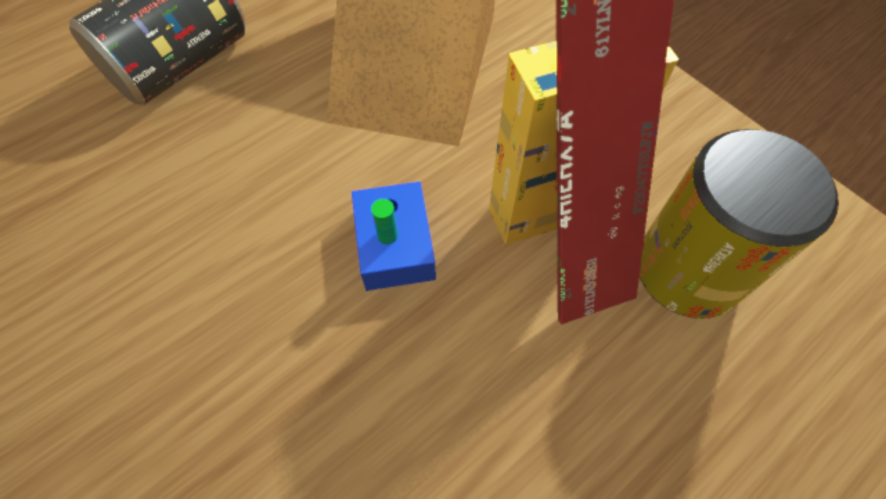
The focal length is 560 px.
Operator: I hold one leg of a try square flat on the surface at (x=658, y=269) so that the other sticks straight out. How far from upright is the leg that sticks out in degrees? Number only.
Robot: 90
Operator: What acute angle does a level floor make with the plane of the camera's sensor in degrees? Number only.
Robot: 28
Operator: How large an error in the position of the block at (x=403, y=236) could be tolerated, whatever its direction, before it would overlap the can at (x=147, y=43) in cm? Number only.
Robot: 18
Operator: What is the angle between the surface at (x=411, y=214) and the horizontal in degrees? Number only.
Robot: 0
